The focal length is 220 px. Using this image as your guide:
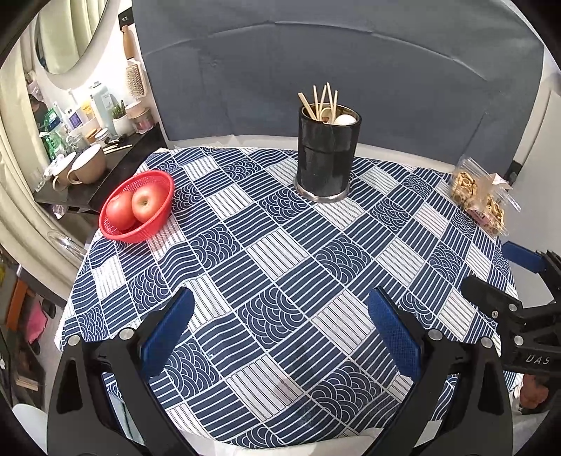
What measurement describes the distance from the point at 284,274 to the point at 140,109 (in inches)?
23.90

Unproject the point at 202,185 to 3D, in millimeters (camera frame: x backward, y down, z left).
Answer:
(-446, -94, 171)

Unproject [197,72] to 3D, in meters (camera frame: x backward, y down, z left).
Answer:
(-0.413, -0.394, 0.209)

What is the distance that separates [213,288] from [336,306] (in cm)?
18.3

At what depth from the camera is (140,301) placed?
0.938 feet

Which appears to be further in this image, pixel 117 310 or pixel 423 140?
pixel 423 140

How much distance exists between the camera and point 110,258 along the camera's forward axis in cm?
33.2

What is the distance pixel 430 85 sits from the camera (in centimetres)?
33.4

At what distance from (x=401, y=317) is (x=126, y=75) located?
0.750 m

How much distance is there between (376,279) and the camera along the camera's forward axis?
0.306 meters

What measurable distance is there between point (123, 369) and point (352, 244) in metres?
0.348

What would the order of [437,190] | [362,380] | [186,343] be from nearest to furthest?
[362,380] < [186,343] < [437,190]

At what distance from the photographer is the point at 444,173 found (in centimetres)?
47.0

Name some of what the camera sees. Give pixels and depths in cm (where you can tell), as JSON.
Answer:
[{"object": "basket", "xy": [153, 227], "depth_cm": 33.5}, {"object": "black holder", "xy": [326, 154], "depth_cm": 32.6}, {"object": "wooden sticks", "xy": [324, 102]}]

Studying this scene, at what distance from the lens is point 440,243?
13.36 inches

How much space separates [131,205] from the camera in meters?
0.326

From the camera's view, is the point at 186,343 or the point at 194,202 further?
the point at 194,202

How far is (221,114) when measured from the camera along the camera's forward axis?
1.688ft
